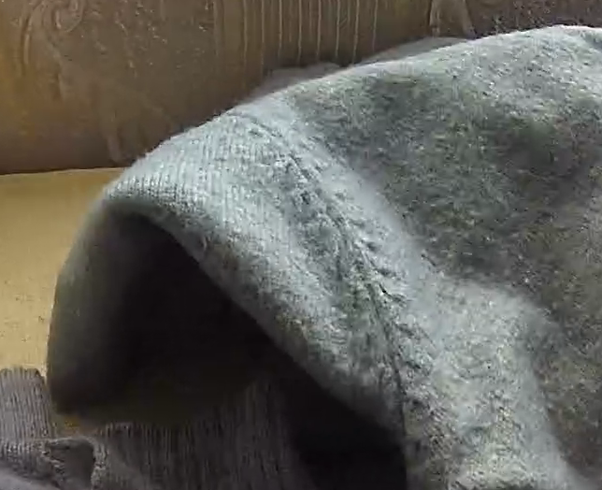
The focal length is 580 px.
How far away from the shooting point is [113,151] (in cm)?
26.3

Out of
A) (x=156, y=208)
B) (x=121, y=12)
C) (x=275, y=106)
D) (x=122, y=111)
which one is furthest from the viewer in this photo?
(x=122, y=111)

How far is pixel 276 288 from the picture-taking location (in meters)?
0.098

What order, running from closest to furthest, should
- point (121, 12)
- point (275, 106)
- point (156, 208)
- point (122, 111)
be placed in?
point (156, 208) < point (275, 106) < point (121, 12) < point (122, 111)

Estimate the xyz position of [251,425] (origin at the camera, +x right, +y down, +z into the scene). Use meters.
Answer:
(-0.010, 0.037, 0.114)

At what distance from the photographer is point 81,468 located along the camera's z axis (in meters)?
0.111

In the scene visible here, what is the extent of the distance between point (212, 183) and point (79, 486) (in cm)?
7.0

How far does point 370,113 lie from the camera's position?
0.127m

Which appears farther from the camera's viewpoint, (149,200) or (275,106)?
(275,106)

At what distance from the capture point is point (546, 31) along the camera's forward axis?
13.0 centimetres

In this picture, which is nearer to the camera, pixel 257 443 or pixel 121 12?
pixel 257 443

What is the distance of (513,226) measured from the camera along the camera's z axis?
0.376 ft

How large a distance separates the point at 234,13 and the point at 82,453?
18.5 cm

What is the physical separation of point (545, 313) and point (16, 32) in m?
0.224

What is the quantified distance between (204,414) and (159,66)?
0.171 meters

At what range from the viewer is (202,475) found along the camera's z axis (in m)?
0.110

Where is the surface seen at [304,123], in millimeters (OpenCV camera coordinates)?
(2, -27, 128)

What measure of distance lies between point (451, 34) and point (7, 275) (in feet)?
0.665

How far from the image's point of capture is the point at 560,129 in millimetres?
114

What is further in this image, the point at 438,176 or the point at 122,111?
the point at 122,111

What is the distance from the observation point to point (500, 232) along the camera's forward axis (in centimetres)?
11.5

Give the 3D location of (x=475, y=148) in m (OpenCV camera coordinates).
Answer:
(0.037, -0.022, 0.119)
